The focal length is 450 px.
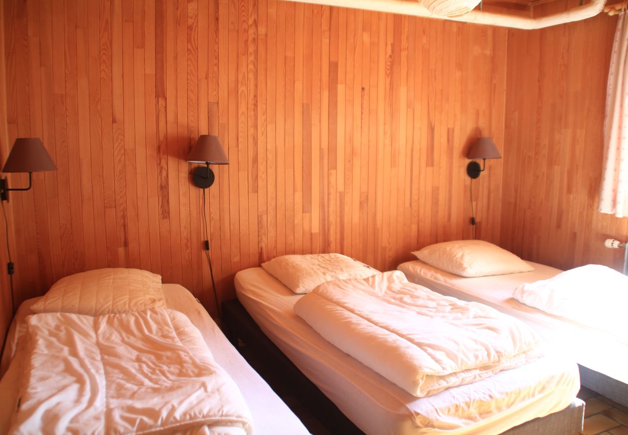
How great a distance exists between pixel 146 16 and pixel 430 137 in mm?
2251

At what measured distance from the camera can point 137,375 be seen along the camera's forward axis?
4.86ft

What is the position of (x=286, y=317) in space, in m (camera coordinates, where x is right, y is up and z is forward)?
(-0.14, -0.53, 2.40)

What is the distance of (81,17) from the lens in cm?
262

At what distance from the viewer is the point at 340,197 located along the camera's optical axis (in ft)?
11.2

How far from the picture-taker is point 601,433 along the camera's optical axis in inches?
84.4

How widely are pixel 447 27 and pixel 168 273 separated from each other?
9.40 ft

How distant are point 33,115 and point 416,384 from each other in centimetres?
246

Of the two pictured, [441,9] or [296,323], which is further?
[296,323]

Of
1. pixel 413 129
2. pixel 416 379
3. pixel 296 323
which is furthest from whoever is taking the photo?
pixel 413 129

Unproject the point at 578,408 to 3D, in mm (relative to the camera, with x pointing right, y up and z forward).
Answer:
(1104, -797, 1895)

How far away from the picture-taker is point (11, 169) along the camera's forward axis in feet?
6.95

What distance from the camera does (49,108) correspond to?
258 centimetres

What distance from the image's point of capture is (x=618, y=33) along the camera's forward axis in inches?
120

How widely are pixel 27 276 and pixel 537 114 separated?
3.84 meters

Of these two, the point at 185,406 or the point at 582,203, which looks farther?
the point at 582,203

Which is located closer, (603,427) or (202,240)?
(603,427)

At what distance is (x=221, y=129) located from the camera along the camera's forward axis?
2994 millimetres

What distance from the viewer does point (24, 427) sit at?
1164 millimetres

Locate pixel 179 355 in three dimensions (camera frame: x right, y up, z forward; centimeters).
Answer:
(-48, -49, 162)

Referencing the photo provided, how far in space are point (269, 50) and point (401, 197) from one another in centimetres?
150

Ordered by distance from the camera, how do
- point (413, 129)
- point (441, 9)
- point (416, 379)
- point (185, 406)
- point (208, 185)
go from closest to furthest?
1. point (185, 406)
2. point (416, 379)
3. point (441, 9)
4. point (208, 185)
5. point (413, 129)

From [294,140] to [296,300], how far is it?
46.2 inches
